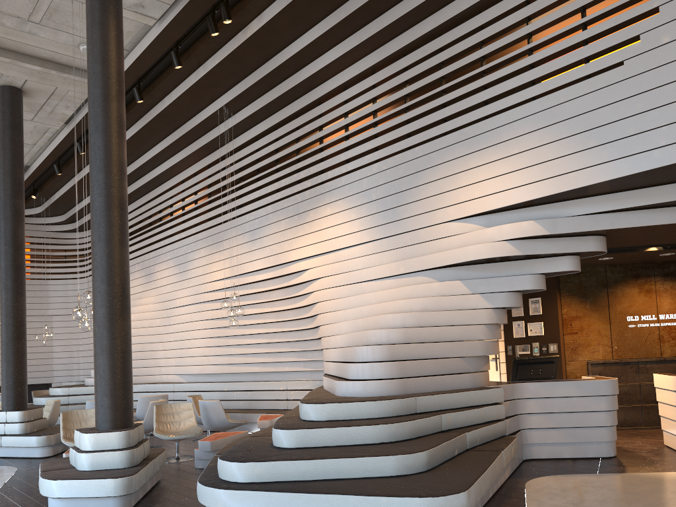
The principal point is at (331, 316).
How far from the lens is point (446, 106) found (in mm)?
7156

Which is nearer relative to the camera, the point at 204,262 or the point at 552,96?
the point at 552,96

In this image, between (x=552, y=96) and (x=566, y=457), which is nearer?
(x=552, y=96)

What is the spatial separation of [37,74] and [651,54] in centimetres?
866

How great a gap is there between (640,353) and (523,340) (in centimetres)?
170

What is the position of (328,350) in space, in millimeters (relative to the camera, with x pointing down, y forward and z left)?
(485, 8213, 40)

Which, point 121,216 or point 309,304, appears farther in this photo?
point 309,304

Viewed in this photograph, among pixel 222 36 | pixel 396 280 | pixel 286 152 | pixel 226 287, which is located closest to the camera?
pixel 396 280

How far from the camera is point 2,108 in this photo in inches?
374

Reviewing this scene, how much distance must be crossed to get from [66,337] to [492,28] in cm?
1478

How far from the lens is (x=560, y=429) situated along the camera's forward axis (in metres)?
6.84

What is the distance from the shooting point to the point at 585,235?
639cm

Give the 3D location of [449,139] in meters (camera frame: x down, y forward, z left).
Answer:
(-2.11, 6.96, -1.42)

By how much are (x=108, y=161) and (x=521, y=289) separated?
185 inches

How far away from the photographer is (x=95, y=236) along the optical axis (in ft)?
19.7

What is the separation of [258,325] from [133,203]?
6122 mm

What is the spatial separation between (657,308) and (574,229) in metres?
3.73

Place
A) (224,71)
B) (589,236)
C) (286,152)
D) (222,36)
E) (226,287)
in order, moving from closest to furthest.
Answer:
(589,236)
(222,36)
(224,71)
(286,152)
(226,287)

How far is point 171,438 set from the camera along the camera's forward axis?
7.81 metres

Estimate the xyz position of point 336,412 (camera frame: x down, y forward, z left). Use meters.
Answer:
(0.91, 5.46, -0.05)

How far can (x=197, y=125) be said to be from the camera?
10518 millimetres

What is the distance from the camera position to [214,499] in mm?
4549

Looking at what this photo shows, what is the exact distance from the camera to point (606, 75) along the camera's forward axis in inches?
218
